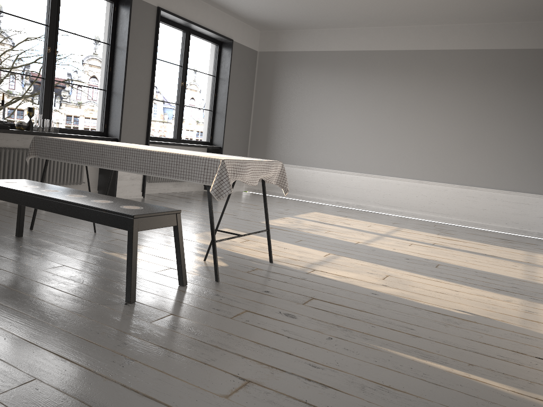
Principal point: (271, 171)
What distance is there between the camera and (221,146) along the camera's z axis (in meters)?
8.04

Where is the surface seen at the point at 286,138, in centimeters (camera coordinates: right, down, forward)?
(27, -59, 846)

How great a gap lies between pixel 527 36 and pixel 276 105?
4.09 m

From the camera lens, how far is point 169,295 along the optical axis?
8.65ft

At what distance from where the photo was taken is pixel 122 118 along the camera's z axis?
6025 millimetres

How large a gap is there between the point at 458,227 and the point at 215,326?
5434mm

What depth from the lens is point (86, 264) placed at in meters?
3.09

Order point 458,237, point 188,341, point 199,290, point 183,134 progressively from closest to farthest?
point 188,341, point 199,290, point 458,237, point 183,134

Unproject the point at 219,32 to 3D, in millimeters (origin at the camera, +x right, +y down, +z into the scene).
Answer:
(-845, -2270, 7665)

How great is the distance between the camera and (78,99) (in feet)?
136

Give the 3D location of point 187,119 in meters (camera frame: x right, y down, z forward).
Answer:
(-9.83, -6.08, 54.86)

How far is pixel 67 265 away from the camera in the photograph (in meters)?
3.02

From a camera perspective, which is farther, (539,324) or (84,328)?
(539,324)

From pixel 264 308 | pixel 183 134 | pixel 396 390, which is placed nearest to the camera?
pixel 396 390

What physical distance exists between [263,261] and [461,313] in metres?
1.46

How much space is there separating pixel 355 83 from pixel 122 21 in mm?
3816

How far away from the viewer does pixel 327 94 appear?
26.5ft

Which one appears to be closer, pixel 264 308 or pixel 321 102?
pixel 264 308

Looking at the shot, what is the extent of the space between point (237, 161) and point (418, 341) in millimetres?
1496

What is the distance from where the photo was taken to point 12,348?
185cm

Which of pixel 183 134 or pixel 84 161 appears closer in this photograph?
pixel 84 161

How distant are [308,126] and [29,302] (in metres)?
6.37

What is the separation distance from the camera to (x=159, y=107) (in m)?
50.6
